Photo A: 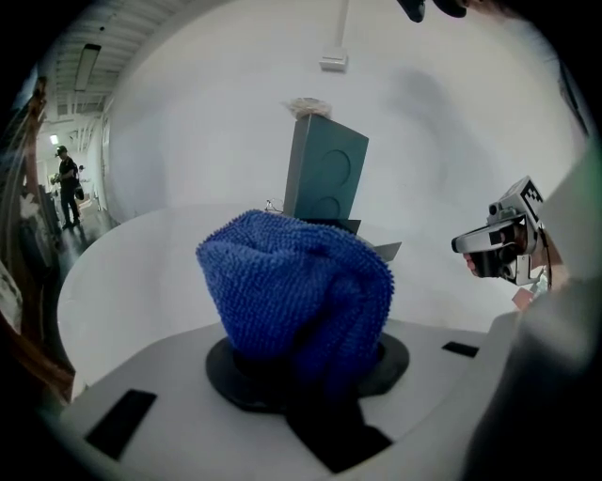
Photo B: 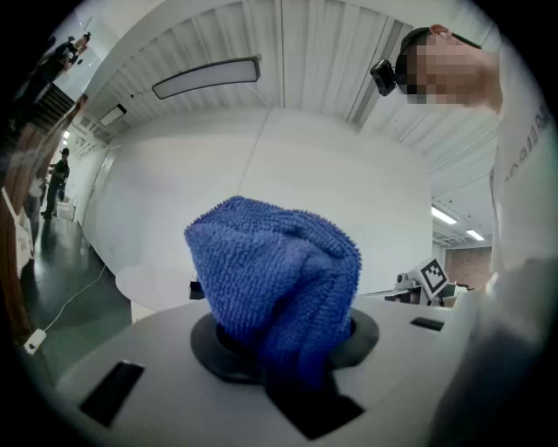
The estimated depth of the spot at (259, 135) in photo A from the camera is 45.7 centimetres.
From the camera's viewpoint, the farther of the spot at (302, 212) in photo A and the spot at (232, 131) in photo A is the spot at (232, 131) in photo A.
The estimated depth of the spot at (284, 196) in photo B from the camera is 99.1 centimetres.
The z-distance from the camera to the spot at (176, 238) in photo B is 97.5 centimetres.
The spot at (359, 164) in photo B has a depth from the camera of 100.8 centimetres.
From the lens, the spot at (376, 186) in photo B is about 96.2 centimetres away.
